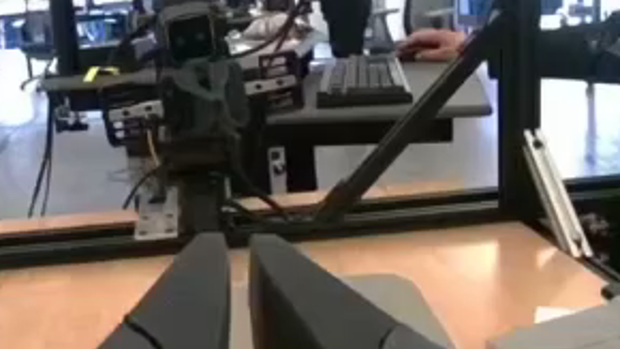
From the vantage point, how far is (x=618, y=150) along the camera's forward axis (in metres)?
3.625

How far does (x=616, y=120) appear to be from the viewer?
12.739ft

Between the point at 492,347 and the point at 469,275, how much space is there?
0.156 metres

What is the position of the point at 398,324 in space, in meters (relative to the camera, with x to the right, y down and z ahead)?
(0.009, 0.016, 0.078)

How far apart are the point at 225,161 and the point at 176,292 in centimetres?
67.9

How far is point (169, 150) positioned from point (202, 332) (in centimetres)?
68.6

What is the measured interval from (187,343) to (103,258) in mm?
737

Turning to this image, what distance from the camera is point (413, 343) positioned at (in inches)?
2.92

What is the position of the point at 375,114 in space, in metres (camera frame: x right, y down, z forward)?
(0.097, -0.096, 1.139)

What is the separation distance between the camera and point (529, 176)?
32.61 inches

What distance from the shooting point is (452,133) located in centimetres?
114.0

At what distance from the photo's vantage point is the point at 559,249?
75.8cm

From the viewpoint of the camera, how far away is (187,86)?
58.7 centimetres

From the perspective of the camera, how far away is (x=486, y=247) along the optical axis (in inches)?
30.27

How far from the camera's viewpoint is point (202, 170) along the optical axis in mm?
773

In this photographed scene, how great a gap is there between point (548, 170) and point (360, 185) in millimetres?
198

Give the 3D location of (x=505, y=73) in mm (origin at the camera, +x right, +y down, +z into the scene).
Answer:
(207, -110, 803)
